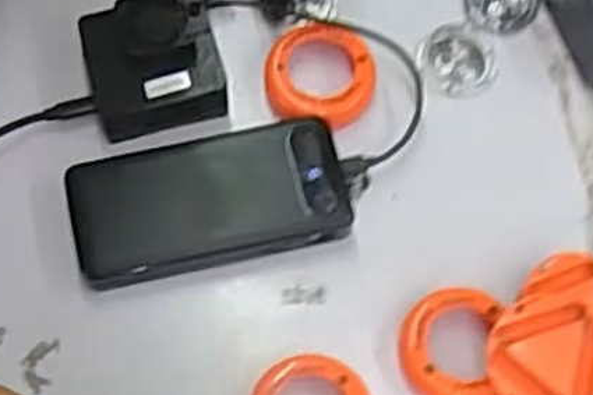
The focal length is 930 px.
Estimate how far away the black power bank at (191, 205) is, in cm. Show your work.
Opposite edges: (72, 234), (346, 176)
Physical size: about 16.2 cm
Apparent size = sqrt((346 - 72)^2 + (234 - 176)^2) = 280 px
Depth = focal length * physical size / apparent size = 930 * 16.2 / 280 = 53.8 cm
